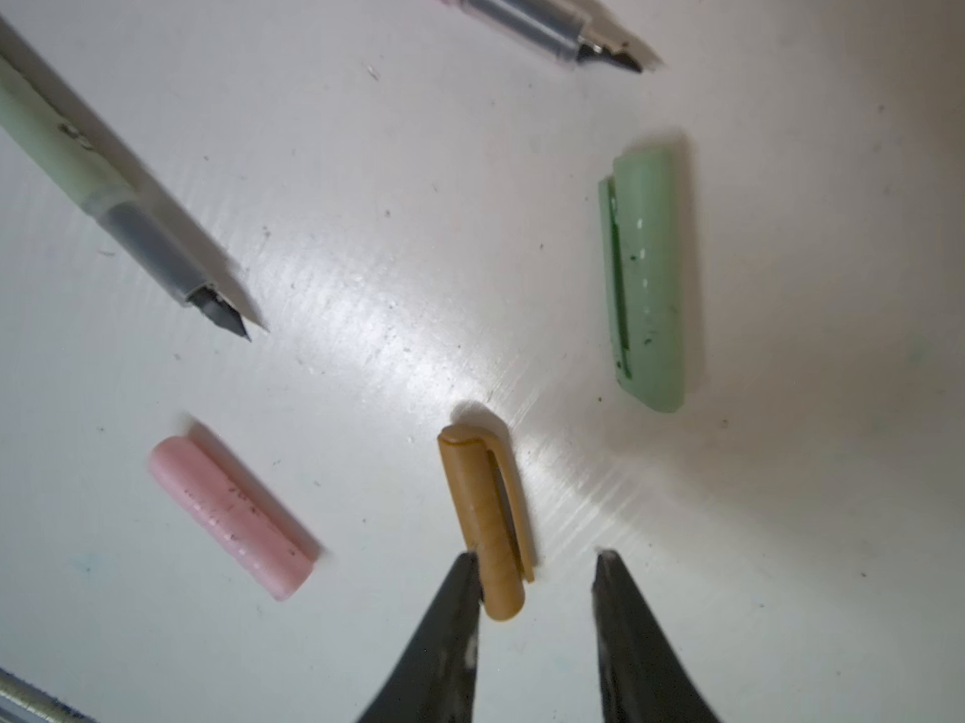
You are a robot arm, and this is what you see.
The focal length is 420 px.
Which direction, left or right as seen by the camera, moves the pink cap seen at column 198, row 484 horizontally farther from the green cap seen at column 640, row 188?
left
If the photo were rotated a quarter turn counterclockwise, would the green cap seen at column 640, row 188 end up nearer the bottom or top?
top
